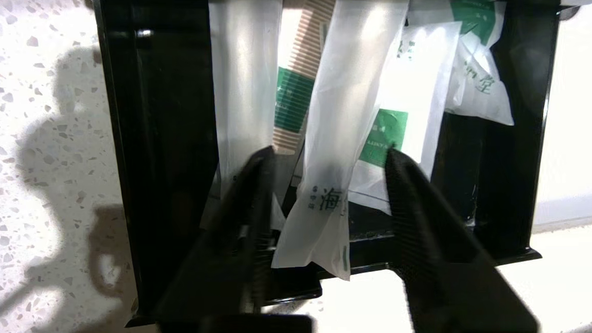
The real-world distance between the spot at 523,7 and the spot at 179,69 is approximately 18 cm.
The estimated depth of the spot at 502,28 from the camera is 18 cm.
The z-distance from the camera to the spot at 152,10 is 16 cm.
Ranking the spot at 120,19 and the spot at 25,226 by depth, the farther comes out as the spot at 25,226.
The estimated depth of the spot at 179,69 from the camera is 17 cm.
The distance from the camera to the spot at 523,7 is 17 cm.
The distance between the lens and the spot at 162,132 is 17 cm.
